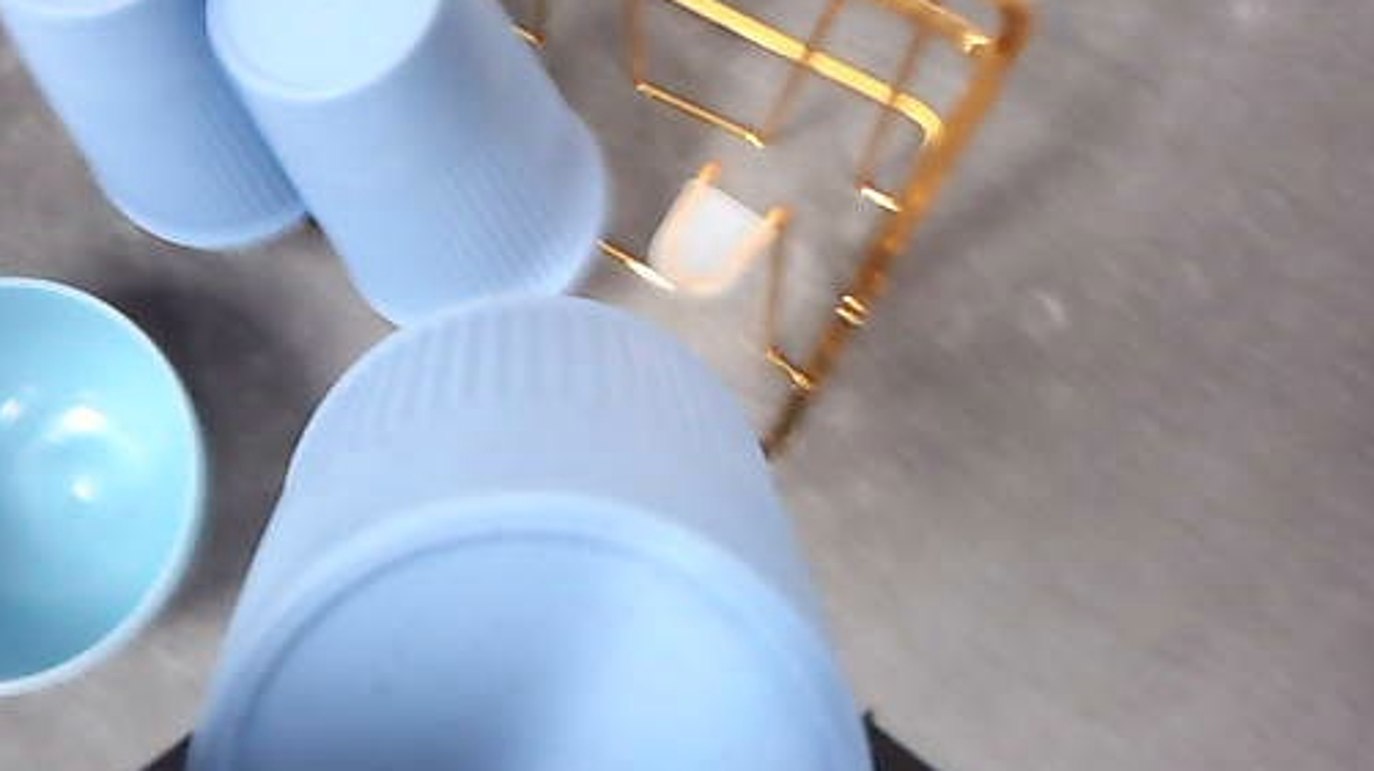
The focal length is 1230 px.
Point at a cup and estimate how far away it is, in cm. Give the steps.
Pixel: (426, 133)
Opposite edges: (288, 174), (516, 36)
Span in the image = √((516 - 288)² + (174 - 36)²) = 267 px
Actual span ≈ 6.5 cm
Depth = focal length · actual span / span in the image = 1230 · 6.5 / 267 = 29.9 cm
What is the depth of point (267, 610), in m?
0.099
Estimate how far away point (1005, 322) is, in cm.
38.9
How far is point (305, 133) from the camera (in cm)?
28.3
